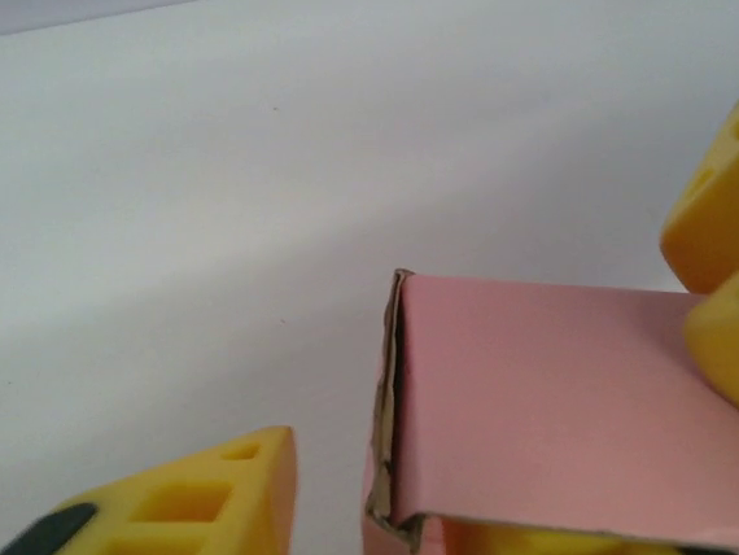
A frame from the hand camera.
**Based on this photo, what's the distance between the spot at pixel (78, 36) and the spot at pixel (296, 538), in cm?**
35.9 cm

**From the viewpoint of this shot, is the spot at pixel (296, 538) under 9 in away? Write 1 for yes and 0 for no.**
1

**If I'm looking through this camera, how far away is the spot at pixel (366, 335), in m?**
0.191 m

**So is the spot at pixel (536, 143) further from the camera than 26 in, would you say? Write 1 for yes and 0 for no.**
0

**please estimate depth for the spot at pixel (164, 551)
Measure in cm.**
5.9 cm

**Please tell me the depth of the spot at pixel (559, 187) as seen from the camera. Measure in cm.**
25.0 cm

